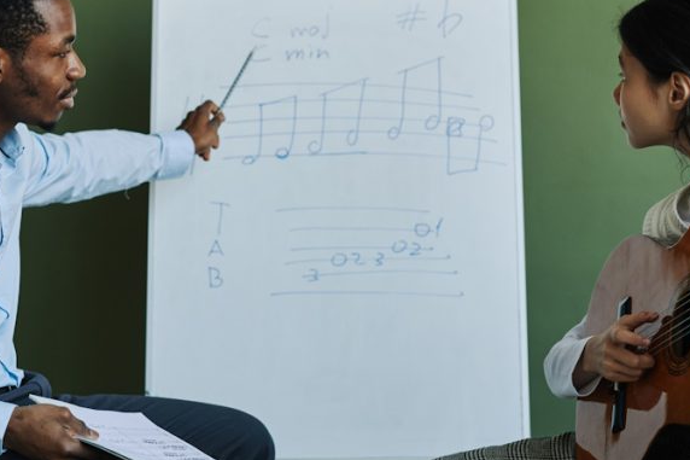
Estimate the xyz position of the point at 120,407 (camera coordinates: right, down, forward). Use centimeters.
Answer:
(-40, 32, 203)

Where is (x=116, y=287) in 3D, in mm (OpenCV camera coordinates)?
(-531, 134, 2627)

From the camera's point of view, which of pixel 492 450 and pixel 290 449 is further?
pixel 290 449

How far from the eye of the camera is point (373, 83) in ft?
7.48

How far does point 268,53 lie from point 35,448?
973 millimetres

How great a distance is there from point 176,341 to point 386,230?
18.6 inches

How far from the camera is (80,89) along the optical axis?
2.60 metres

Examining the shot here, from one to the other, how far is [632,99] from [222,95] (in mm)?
899

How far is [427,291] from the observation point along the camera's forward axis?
7.32 feet

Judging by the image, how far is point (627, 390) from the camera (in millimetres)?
1674

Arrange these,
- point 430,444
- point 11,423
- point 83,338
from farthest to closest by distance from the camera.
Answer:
point 83,338 > point 430,444 > point 11,423

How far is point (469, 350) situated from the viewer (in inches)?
87.5

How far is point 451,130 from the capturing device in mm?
2264

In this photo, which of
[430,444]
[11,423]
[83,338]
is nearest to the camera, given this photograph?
[11,423]

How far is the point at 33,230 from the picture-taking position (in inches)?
104

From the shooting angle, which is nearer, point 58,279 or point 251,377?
point 251,377

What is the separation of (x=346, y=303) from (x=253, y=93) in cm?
47

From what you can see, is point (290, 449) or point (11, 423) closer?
point (11, 423)

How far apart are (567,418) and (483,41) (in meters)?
0.85

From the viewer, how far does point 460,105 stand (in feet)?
7.44

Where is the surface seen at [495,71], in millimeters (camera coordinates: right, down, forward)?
(305, -321, 2272)

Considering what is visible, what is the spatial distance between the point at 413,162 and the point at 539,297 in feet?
1.53

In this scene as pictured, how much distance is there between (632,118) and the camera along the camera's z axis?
1748 millimetres
